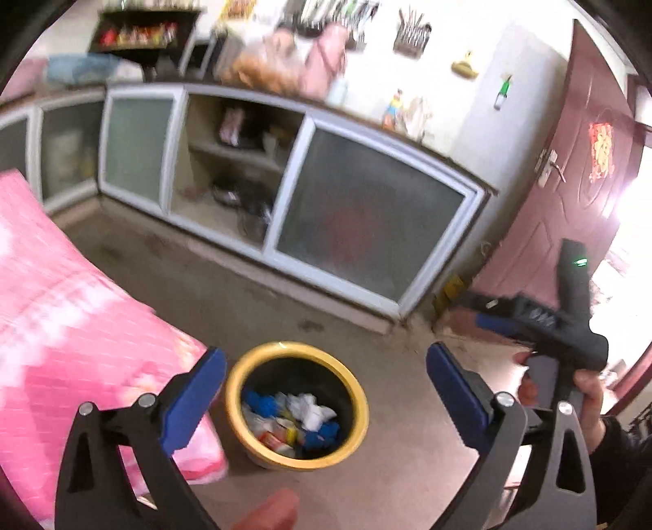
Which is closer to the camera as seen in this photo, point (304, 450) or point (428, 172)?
point (304, 450)

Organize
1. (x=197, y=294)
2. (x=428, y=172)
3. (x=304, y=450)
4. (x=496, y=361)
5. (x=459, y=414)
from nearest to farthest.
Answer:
1. (x=459, y=414)
2. (x=304, y=450)
3. (x=428, y=172)
4. (x=197, y=294)
5. (x=496, y=361)

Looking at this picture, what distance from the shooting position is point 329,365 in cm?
52.2

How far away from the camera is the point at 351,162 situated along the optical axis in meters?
0.721

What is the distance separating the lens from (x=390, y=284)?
92.7cm

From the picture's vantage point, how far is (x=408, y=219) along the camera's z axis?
77.9 cm

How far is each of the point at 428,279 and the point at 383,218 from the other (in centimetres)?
27.0

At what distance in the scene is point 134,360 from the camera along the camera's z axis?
14.2cm

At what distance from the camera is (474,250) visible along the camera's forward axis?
1281mm

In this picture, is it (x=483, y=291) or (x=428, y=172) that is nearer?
(x=428, y=172)

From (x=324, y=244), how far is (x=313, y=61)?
0.781 metres

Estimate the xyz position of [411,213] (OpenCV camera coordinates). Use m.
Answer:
(0.280, -0.205, 0.767)

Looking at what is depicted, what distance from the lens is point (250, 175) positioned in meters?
1.323

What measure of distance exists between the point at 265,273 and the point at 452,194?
765mm

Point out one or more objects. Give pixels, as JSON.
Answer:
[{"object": "yellow-rimmed bin", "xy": [241, 391]}]

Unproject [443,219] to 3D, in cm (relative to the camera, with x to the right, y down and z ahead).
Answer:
(38.7, -18.8, 74.6)

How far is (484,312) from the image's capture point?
0.190 meters

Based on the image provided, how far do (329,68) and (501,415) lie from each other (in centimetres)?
113.3
